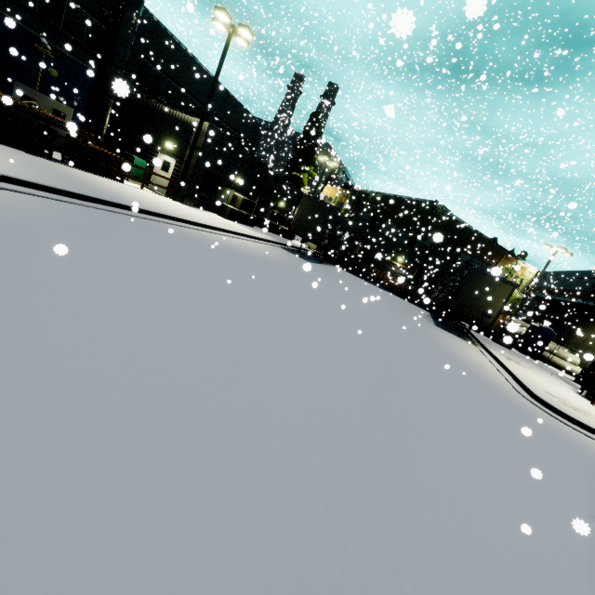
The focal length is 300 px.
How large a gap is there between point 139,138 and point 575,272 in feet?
161

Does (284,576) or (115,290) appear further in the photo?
(115,290)

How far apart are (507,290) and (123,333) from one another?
65.3 feet

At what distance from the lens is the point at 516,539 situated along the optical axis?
3461mm

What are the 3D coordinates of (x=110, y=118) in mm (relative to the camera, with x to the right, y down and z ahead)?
(-12072, -11533, 19172)

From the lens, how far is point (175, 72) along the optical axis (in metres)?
22.6

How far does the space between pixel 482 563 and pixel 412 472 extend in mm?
1013

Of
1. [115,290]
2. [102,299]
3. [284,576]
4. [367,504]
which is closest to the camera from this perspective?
[284,576]

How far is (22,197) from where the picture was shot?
7270 mm

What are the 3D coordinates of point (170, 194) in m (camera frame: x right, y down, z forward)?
(-8.10, -6.56, 19.00)

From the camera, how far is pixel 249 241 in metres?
18.0

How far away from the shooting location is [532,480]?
16.5 feet

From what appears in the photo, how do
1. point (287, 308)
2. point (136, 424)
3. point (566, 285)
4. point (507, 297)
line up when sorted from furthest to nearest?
point (566, 285) → point (507, 297) → point (287, 308) → point (136, 424)

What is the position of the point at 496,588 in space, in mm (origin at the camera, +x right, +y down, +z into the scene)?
(1830, 2666, 2730)

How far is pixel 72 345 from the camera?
3268mm

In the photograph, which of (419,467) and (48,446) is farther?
(419,467)

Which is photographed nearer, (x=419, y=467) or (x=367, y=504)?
(x=367, y=504)

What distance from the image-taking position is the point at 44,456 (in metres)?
2.12

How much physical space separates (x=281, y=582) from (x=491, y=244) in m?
35.6

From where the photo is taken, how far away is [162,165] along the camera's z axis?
19203 mm

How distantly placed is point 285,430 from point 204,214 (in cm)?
1731

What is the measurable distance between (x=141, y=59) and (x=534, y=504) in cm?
2880

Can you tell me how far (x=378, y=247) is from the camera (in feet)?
113
